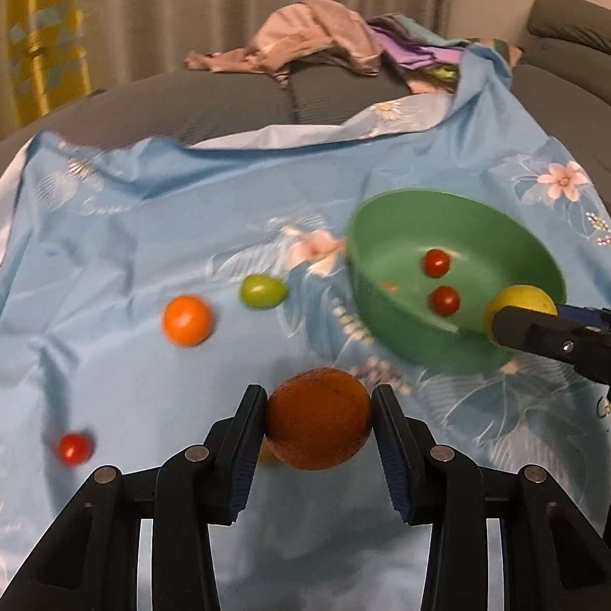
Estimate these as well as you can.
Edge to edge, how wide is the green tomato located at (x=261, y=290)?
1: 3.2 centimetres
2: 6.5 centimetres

1: 3.2 centimetres

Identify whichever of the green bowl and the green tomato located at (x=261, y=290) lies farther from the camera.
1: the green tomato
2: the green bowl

2: the green bowl

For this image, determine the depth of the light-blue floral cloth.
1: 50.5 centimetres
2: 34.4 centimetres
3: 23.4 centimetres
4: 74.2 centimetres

3: 23.4 centimetres

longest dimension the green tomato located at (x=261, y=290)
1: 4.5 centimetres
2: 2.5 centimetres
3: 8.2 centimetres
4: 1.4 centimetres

1: 4.5 centimetres

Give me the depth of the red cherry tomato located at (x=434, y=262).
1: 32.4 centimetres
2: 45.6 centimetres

1: 32.4 centimetres

